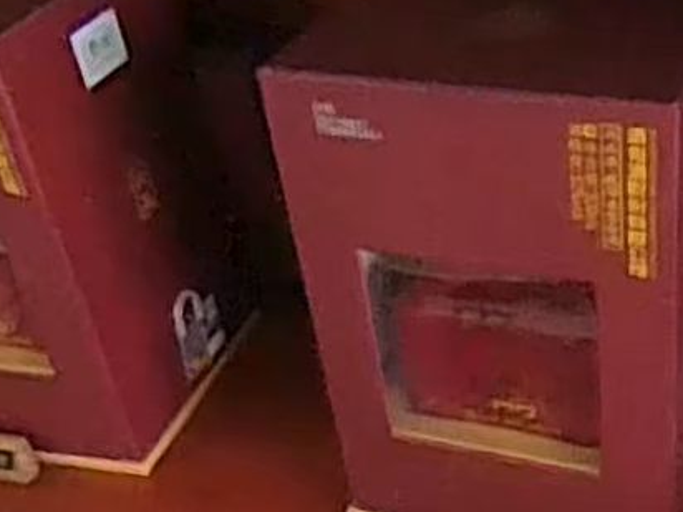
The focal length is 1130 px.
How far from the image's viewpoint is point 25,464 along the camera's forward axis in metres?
0.624

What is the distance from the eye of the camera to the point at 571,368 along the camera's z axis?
1.478ft

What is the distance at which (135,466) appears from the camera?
0.607 meters

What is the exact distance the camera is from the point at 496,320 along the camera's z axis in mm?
453

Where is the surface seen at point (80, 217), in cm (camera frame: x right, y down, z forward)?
(-11.7, -1.6, 55.1)

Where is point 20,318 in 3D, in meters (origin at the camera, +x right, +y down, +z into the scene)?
(-0.157, 0.033, 0.600)

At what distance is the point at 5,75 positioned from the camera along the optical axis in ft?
1.677

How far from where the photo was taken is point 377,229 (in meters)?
0.454

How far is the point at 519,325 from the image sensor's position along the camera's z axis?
45.0 centimetres

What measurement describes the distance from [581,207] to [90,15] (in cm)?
26.7

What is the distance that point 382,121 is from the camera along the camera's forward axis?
0.426 m

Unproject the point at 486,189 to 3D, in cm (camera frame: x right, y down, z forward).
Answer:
(5.5, -2.5, 42.4)

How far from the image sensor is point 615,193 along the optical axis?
390mm
